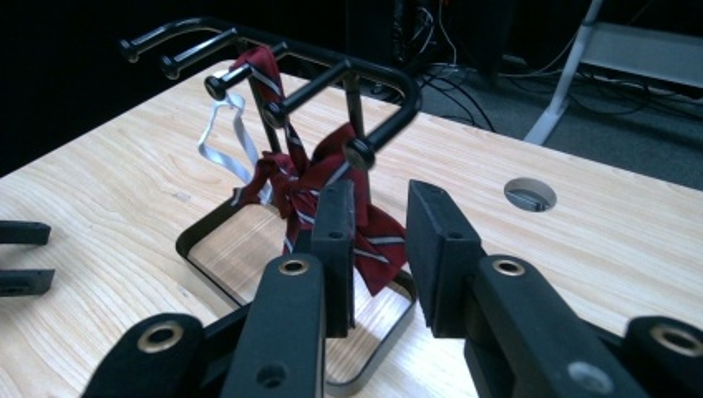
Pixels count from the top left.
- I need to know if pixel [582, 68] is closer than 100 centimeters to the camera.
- nope
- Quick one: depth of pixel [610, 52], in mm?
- It's about 1295 millimeters away.
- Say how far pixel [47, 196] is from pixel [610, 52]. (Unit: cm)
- I'd say 165.2 centimeters.
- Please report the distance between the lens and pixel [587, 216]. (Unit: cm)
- It's 33.9 centimeters away.
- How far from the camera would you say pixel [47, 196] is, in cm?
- It's 41.3 centimeters away.
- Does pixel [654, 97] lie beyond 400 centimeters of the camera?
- nope
